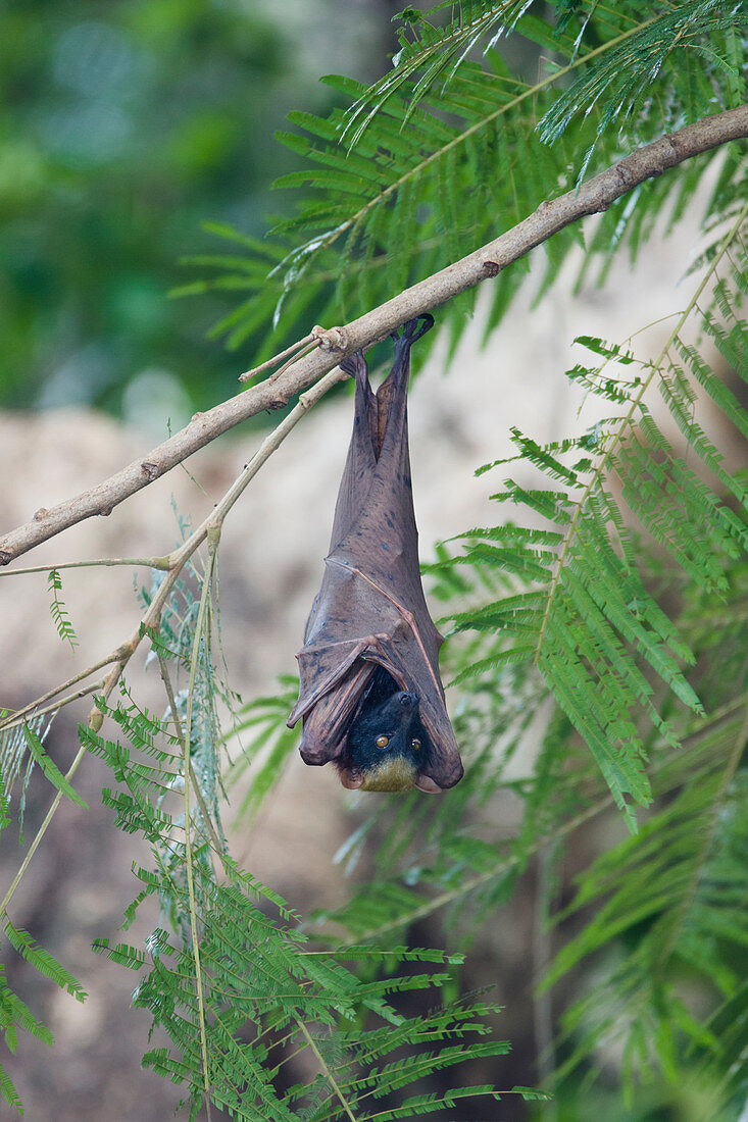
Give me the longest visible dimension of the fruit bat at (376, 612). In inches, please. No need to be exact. 11 inches
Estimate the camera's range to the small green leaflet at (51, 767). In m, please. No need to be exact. 0.65 meters
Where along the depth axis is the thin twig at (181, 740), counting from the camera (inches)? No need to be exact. 27 inches
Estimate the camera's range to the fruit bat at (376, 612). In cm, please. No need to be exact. 80 centimeters
